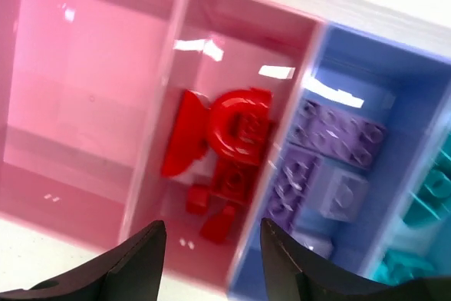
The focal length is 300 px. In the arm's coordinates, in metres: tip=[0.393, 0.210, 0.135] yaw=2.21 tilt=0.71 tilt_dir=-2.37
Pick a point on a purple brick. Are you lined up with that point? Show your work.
Purple brick: at (333, 132)
Where the gripper would land if it went straight down: (228, 193)
Gap right in the image ~ 0.073 m
Gap up in the image ~ 0.044 m
Image right, in the arm's axes = (cos(yaw), sin(yaw)) = (cos(2.21), sin(2.21)) = (-0.597, 0.803)
Image up, in the arm's axes = (-sin(yaw), cos(yaw)) = (-0.803, -0.597)
Move = gap right * image right + gap up * image up = 0.073 * (-0.597, 0.803) + 0.044 * (-0.803, -0.597) = (-0.079, 0.032) m
New position = tip + move = (0.393, 0.210) + (-0.079, 0.032) = (0.314, 0.242) m
Length of the move = sqrt((-0.079)**2 + 0.032**2) = 0.085 m
Lined up (within 0.02 m)? 0.085 >= 0.02, so no
